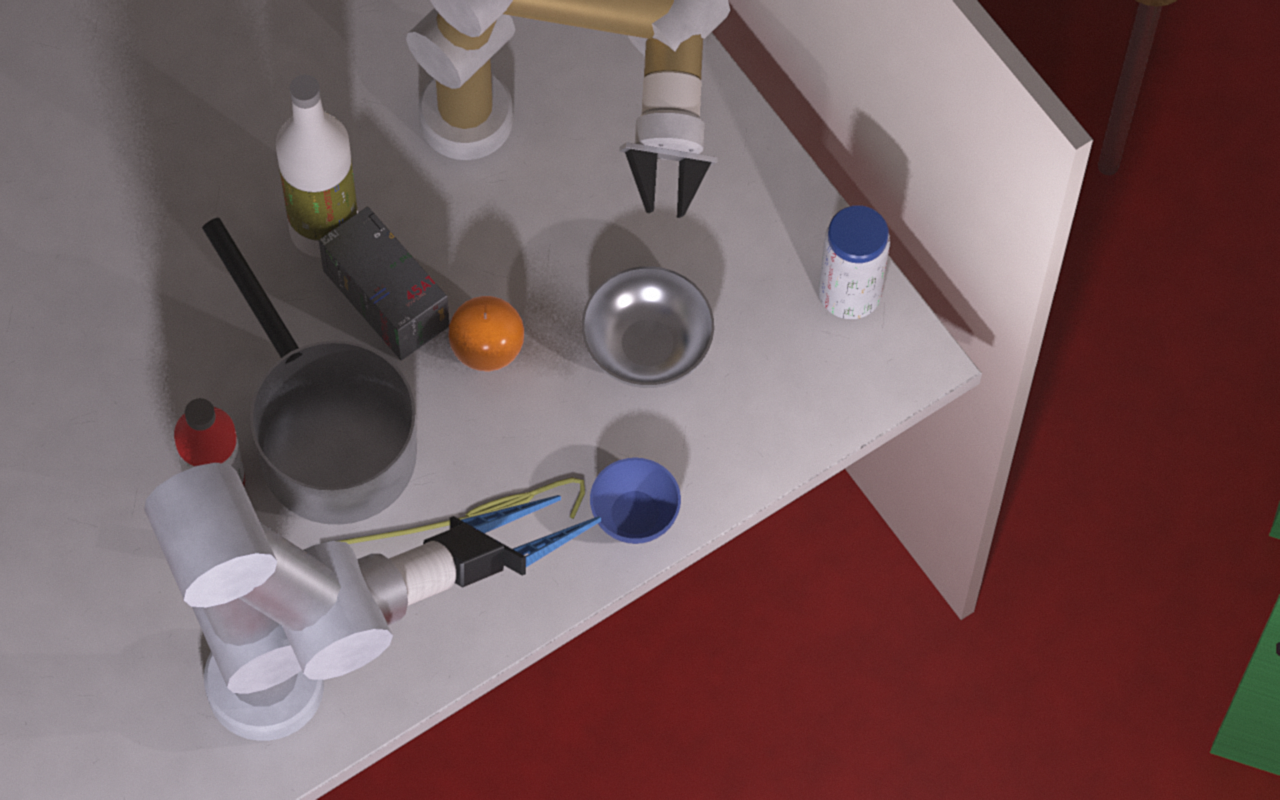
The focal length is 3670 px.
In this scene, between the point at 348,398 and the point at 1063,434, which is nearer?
the point at 348,398

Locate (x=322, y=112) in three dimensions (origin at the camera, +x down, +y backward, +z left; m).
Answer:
(-0.293, -3.743, 0.324)

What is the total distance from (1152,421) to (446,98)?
1.223 metres

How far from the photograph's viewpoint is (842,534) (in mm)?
4656

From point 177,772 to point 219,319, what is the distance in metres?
0.511

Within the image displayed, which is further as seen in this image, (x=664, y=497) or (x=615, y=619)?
(x=615, y=619)

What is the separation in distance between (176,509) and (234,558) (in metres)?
0.075

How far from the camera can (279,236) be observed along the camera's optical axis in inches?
156.26

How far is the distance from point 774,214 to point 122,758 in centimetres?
91.7

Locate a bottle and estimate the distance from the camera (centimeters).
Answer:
[314,168], 378.5 centimeters

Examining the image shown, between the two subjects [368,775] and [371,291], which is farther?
[368,775]

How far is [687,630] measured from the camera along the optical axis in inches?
181.05

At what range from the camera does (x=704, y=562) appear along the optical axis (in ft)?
15.216

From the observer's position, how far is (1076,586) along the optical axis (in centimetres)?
463.0

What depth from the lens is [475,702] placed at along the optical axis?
4555 mm

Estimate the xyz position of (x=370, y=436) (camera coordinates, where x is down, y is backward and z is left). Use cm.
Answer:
(3.8, -386.5, 28.4)

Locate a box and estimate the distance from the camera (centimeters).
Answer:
(384, 283), 386.4 centimeters

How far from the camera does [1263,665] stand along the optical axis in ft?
13.938

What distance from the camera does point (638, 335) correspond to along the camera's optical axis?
391.9cm
